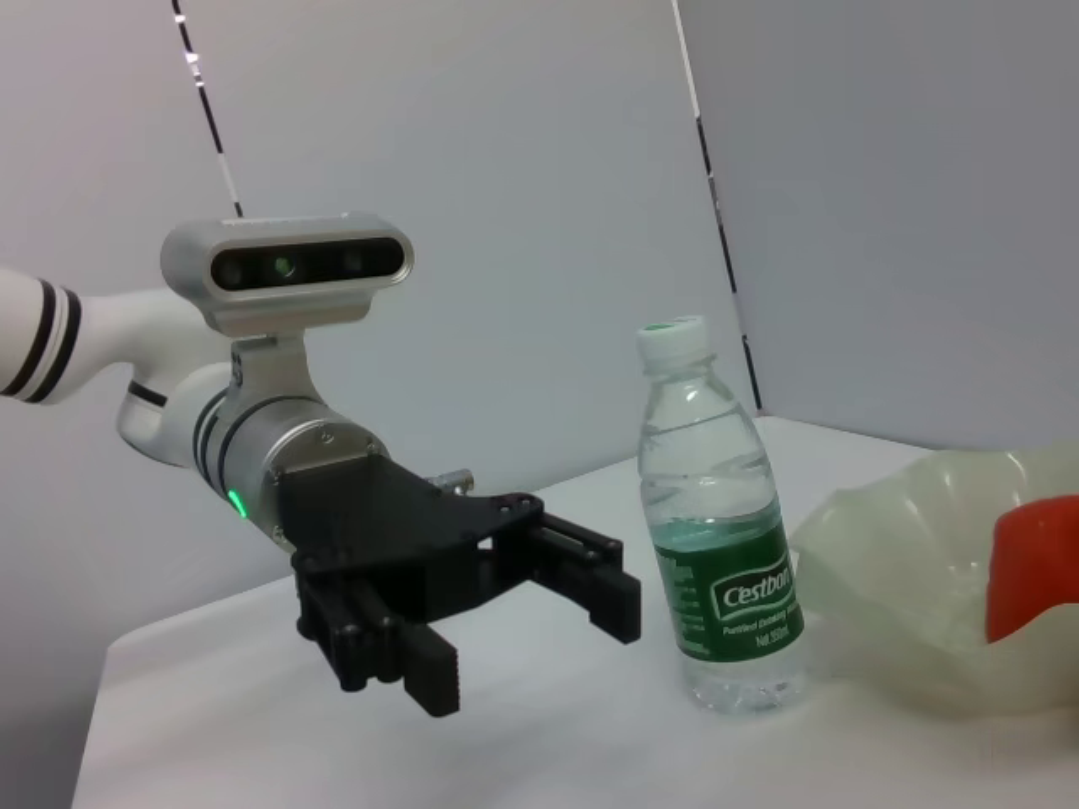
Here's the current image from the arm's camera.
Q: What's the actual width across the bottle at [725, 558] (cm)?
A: Approximately 5.9 cm.
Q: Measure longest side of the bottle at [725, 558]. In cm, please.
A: It measures roughly 17.6 cm.
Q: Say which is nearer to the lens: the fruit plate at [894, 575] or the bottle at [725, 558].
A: The bottle, it seems.
